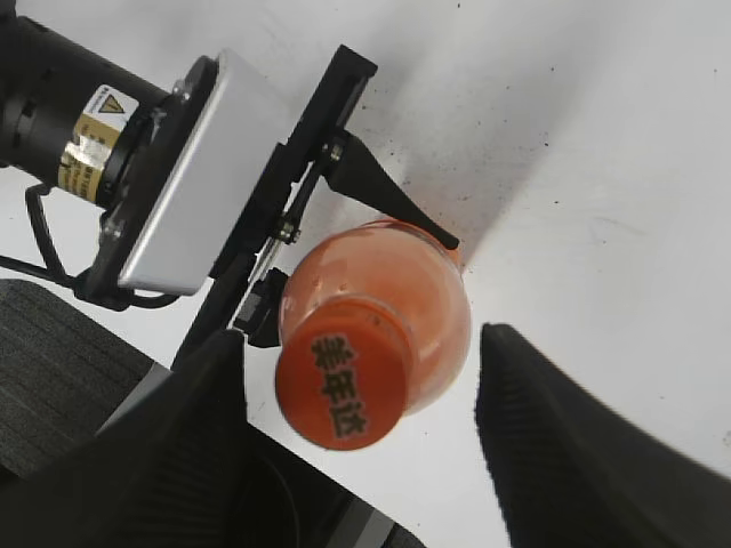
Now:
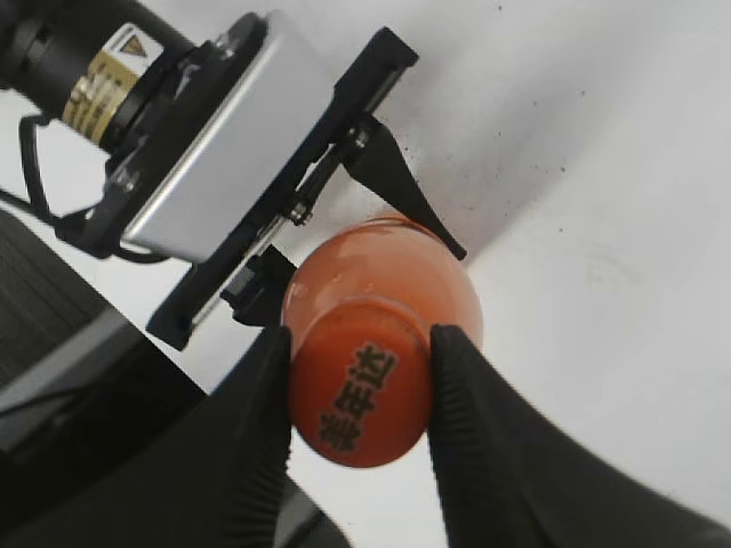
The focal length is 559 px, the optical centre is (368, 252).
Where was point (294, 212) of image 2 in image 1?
[282, 232]
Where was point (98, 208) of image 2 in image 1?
[97, 259]
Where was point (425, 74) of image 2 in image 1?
[398, 80]
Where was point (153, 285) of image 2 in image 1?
[179, 328]
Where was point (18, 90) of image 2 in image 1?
[15, 165]
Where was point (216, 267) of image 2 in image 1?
[223, 298]
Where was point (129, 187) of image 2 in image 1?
[117, 235]
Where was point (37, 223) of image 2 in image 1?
[60, 289]
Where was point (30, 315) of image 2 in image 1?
[82, 382]
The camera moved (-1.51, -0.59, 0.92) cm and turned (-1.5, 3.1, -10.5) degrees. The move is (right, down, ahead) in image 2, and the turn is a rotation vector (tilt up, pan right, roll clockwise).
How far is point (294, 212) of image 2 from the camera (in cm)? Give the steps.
Same point in image 1: (282, 232)
Lens distortion: small
With the camera's turn undone = (282, 232) rotated by (1.5, -3.1, 10.5) degrees = (257, 199)
Disparity in x = 257 − 294 = -37 px
Pixels from centre = 257 − 368 = -111 px
Depth = (focal length × move right − pixels from centre × move ahead) ÷ disparity = (559 × (-1.51) − (-111) × 0.92) ÷ (-37) = (-844.09 − (-102.12)) ÷ (-37) = -741.97 ÷ (-37) = 20.1 cm
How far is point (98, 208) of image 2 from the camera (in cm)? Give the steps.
Same point in image 1: (97, 259)
Lens distortion: small
With the camera's turn undone = (97, 259) rotated by (1.5, -3.1, 10.5) degrees = (63, 191)
Disparity in x = 63 − 98 = -35 px
Pixels from centre = 63 − 368 = -305 px
Depth = (focal length × move right − pixels from centre × move ahead) ÷ disparity = (559 × (-1.51) − (-305) × 0.92) ÷ (-35) = (-844.09 − (-280.6)) ÷ (-35) = -563.49 ÷ (-35) = 16.1 cm
